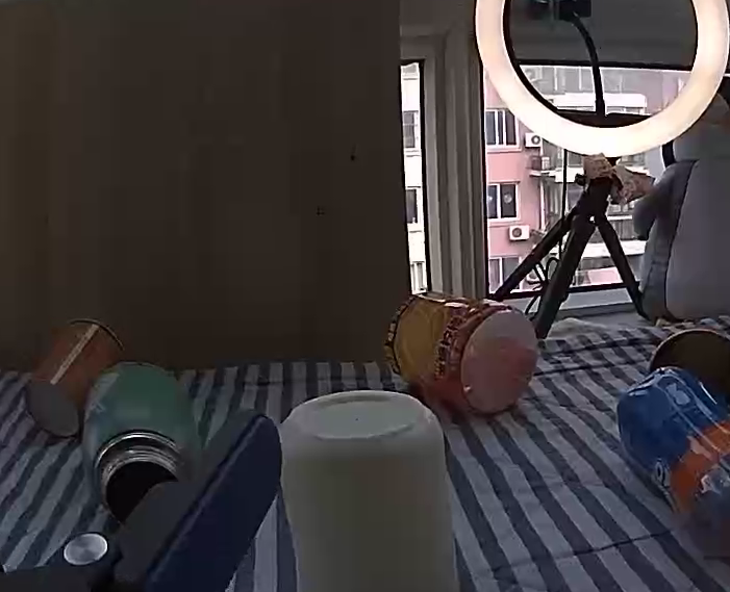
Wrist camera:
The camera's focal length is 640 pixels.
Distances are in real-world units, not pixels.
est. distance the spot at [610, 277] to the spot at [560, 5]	14 inches
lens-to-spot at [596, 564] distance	11 inches
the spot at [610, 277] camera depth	30 inches
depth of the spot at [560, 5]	24 inches
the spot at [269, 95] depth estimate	24 inches
